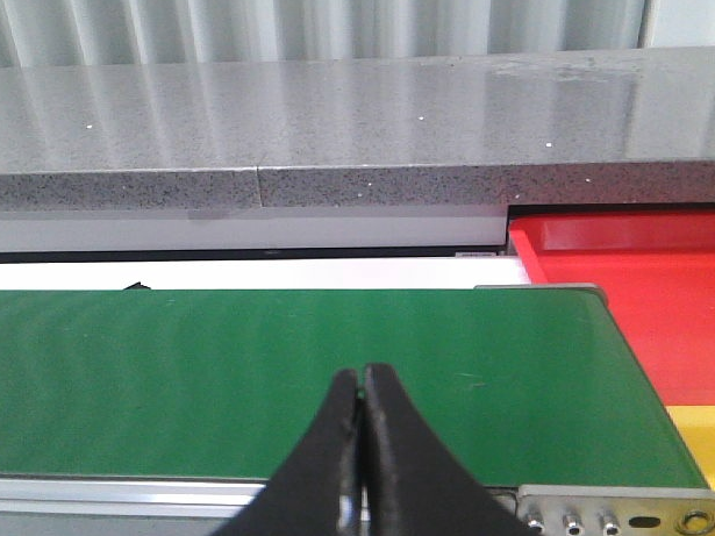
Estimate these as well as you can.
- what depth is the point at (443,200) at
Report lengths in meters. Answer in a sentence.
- The camera is separated from the point at (443,200) by 0.508 meters.
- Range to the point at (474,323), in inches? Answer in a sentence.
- The camera is separated from the point at (474,323) by 12.8 inches.
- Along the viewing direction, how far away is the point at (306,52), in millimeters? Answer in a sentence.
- Along the camera's viewing axis, the point at (306,52) is 953 millimeters out.
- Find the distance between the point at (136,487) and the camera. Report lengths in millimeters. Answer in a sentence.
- The distance from the camera to the point at (136,487) is 241 millimeters.
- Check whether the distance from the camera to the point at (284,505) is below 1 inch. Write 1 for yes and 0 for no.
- 0
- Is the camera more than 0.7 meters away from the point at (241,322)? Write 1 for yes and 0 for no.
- 0
